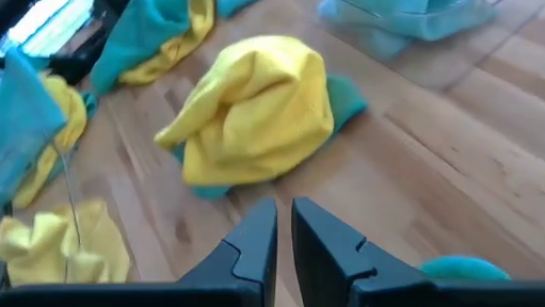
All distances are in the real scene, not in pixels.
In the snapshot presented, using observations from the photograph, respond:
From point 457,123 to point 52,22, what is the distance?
3.083 ft

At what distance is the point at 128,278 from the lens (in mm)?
383

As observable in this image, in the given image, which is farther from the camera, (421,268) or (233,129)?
(233,129)

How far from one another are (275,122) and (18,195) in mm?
463

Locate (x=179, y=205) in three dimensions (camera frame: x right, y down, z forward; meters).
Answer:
(-0.110, 0.061, 0.404)

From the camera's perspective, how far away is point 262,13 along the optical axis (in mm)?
512

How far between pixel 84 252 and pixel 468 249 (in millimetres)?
379

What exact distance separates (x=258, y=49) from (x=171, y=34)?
260 millimetres

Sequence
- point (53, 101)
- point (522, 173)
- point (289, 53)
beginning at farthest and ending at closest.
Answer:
point (53, 101), point (289, 53), point (522, 173)

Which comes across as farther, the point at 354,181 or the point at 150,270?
the point at 150,270

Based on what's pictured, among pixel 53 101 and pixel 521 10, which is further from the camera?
pixel 53 101

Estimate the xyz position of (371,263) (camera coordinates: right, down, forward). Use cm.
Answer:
(1.8, 2.1, 6.6)

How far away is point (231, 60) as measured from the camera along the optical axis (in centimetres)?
34.0

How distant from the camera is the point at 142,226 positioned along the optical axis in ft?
1.35

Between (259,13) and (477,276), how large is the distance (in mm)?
431

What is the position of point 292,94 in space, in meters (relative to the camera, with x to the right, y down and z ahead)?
(0.018, -0.053, 0.311)

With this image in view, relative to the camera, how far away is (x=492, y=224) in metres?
0.27

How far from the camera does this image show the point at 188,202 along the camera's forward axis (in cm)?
40.0

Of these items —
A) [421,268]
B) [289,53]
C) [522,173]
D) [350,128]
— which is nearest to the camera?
[421,268]

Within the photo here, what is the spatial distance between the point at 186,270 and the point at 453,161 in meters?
0.28

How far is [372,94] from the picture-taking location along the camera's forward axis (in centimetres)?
36.7

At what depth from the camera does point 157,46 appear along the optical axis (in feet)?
1.75

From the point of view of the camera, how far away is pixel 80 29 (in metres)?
0.73
